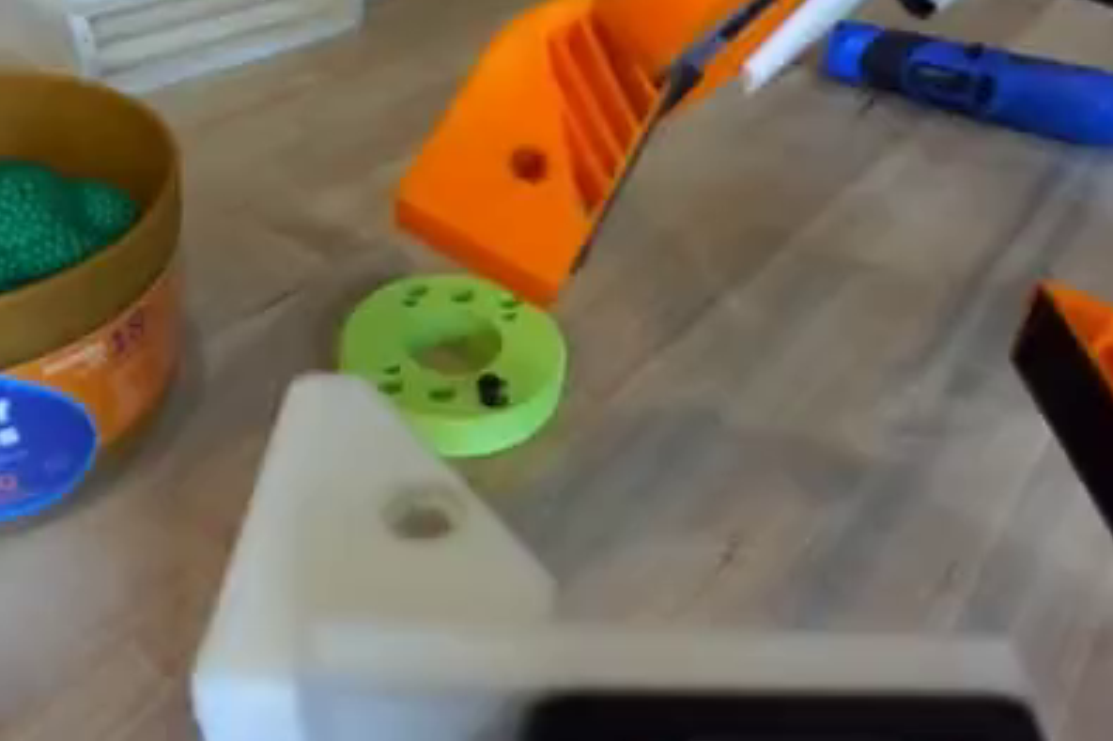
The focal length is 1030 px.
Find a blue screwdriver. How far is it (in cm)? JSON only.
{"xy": [996, 83], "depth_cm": 63.0}
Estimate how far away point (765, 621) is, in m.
0.335
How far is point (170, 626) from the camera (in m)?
0.310
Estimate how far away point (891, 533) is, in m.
0.372
